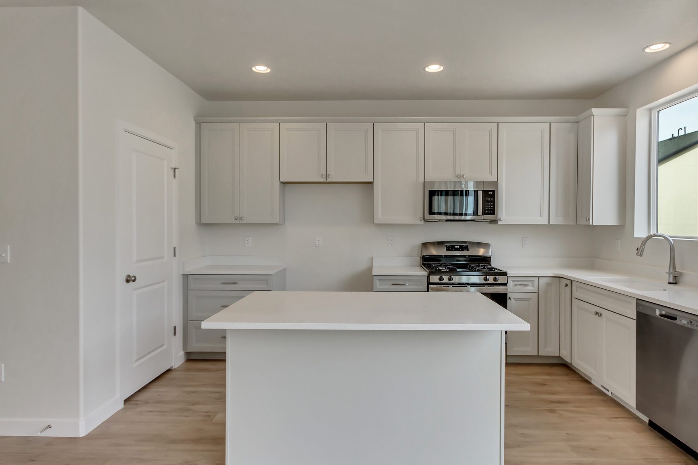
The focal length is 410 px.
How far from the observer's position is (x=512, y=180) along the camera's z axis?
3973 mm

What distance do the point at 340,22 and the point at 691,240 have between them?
2.88m

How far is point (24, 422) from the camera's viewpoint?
257 cm

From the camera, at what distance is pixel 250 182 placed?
13.7ft

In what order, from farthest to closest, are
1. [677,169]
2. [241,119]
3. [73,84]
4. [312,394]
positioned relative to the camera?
[241,119] > [677,169] > [73,84] > [312,394]

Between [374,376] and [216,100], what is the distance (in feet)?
11.5

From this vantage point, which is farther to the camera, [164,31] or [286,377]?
[164,31]

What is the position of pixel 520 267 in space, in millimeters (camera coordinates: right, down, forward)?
(1758, 355, 4127)

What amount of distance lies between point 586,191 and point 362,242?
2228mm

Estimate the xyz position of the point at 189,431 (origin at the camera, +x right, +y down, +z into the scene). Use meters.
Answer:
(-0.98, 1.23, 2.62)

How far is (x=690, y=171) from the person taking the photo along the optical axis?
116 inches

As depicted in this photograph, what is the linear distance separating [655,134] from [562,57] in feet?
3.77

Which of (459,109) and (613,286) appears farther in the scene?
(459,109)

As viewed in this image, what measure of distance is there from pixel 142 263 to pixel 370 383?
2.08 metres

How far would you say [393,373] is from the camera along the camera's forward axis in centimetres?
209

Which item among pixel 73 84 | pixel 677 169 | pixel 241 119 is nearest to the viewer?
pixel 73 84

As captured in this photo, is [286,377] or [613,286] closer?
[286,377]

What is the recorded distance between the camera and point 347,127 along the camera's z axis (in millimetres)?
4075

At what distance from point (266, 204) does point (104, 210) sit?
5.34 ft

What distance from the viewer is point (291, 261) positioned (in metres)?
4.46

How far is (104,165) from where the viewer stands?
8.98 ft

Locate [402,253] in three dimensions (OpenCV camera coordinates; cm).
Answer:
(58, 23, 438)

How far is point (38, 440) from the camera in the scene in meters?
2.54
